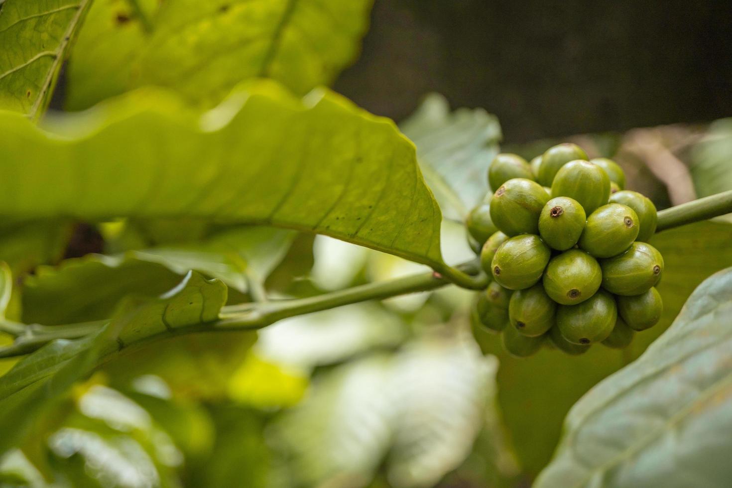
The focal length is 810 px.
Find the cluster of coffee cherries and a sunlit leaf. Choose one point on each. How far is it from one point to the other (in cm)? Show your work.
Cluster of coffee cherries: pixel (564, 253), depth ≈ 16.6 cm
Sunlit leaf: pixel (453, 151), depth ≈ 24.3 cm
Offset in the image plane ≈ 3.3 cm
Depth offset = 24.3 − 16.6 = 7.7 cm
Straight-line distance = √(offset in the image plane² + depth offset²) = √(3.3² + 7.7²) = 8.4 cm
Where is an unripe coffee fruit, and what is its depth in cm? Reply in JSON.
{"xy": [610, 230], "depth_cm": 16.0}
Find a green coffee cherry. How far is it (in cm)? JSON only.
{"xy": [632, 270], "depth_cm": 16.2}
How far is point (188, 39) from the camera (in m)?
0.230
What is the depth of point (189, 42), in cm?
23.1
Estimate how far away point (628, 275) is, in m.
0.162
